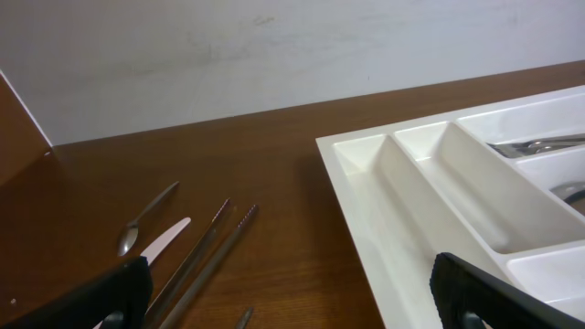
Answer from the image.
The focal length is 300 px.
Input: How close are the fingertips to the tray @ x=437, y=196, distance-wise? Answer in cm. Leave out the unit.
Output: 23.4
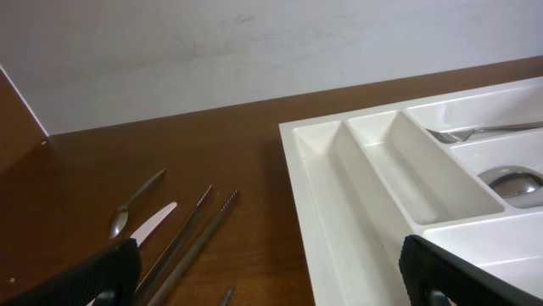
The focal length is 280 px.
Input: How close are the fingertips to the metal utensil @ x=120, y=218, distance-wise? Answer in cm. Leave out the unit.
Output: 33.5
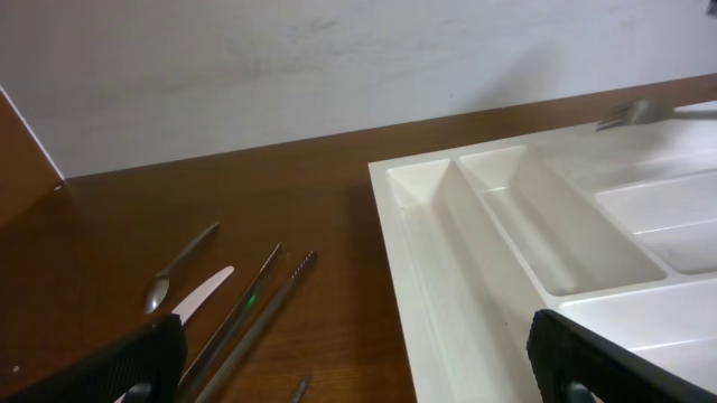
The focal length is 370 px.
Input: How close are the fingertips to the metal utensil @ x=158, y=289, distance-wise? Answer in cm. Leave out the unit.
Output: 33.3
